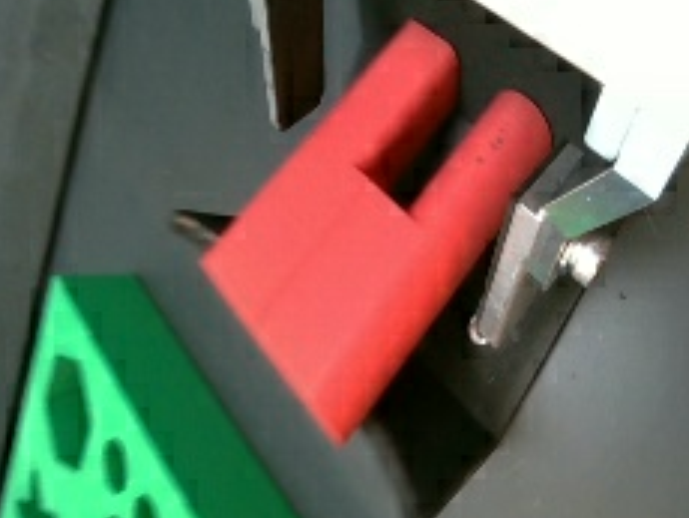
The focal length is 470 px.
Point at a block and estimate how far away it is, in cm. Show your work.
Position in the image: (337, 282)
Opposite edges: (270, 357), (457, 94)
Size in the image = √((457 − 270)² + (357 − 94)²) = 323 px
Physical size ≈ 10.1 cm
Depth = focal length × physical size / size in the image = 470 × 10.1 / 323 = 14.7 cm
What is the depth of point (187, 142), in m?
0.282
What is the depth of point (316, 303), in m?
0.136
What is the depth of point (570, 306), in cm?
16.3
